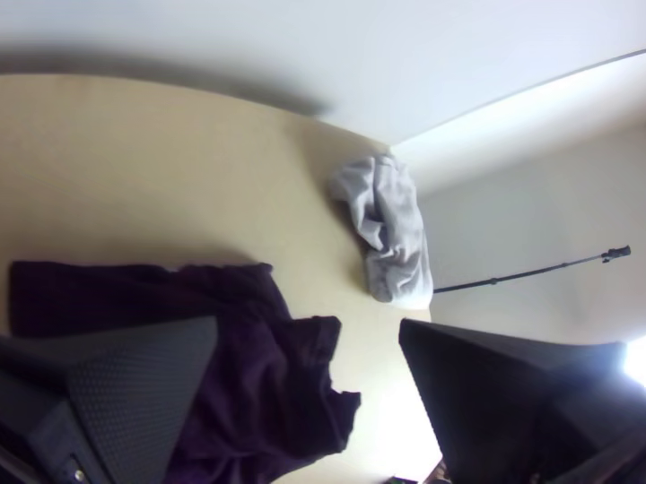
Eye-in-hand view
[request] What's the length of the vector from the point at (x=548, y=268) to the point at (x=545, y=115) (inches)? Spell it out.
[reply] twenty-four inches
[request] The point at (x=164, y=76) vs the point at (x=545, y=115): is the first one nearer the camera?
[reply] yes
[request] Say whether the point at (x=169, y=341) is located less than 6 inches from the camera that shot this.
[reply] yes
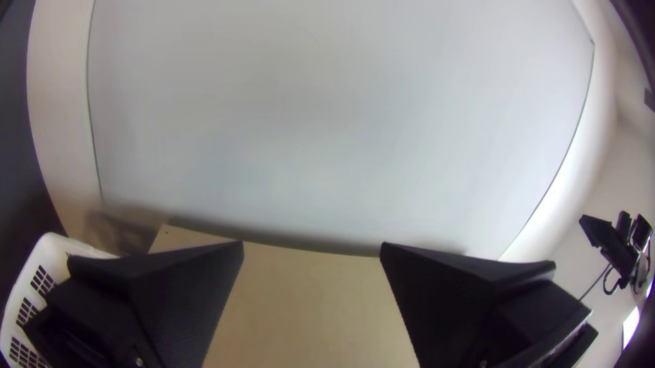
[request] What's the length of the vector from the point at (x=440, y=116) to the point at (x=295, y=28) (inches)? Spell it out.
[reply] sixteen inches
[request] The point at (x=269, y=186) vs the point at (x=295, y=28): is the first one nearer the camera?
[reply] no
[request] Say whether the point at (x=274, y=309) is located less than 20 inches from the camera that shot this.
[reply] yes
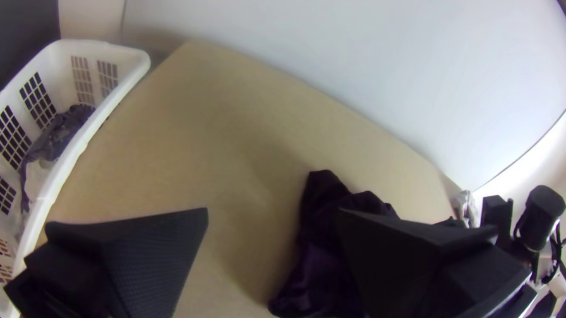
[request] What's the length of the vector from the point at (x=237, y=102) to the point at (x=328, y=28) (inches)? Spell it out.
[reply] thirteen inches
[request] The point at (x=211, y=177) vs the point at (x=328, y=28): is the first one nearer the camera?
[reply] yes
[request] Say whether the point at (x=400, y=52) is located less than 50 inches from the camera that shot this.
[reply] yes
